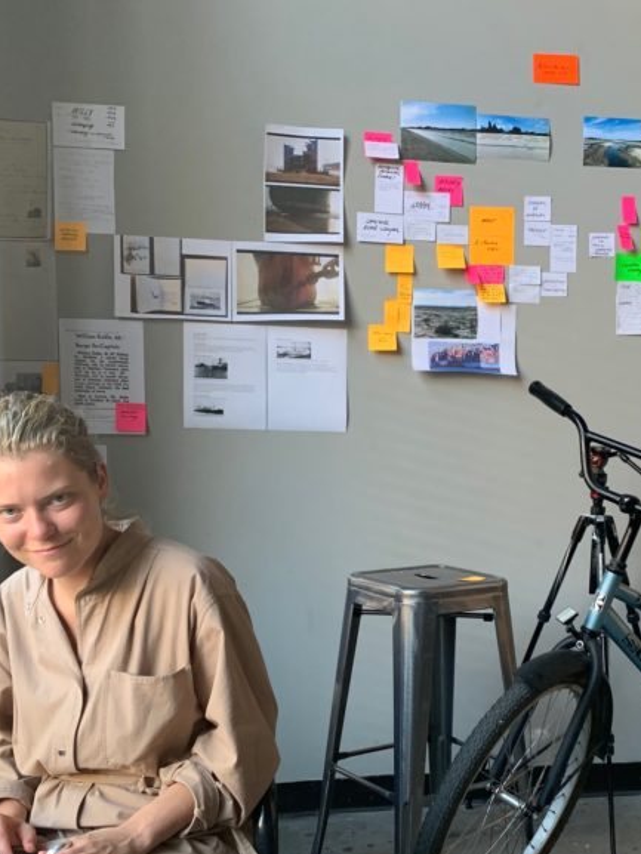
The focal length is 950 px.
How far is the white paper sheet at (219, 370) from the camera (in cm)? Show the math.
Edges: (224, 323), (224, 429)
Actual size ≈ 28.9 cm
Size in pixels = 429 − 323 = 106 px
Depth = focal length × actual size ÷ size in pixels = 950 × 28.9 ÷ 106 = 259.0 cm
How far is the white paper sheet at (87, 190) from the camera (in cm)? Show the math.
Edges: (88, 148), (88, 233)
Actual size ≈ 22.0 cm
Size in pixels = 233 − 148 = 85 px
Depth = focal length × actual size ÷ size in pixels = 950 × 22.0 ÷ 85 = 245.9 cm
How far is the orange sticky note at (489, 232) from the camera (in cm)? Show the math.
Edges: (491, 206), (491, 265)
Actual size ≈ 16.7 cm
Size in pixels = 265 − 206 = 59 px
Depth = focal length × actual size ÷ size in pixels = 950 × 16.7 ÷ 59 = 268.9 cm
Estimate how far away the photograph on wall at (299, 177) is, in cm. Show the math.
Edges: (302, 127), (303, 242)
Actual size ≈ 31.2 cm
Size in pixels = √((303 − 302)² + (242 − 127)²) = 115 px
Depth = focal length × actual size ÷ size in pixels = 950 × 31.2 ÷ 115 = 257.7 cm
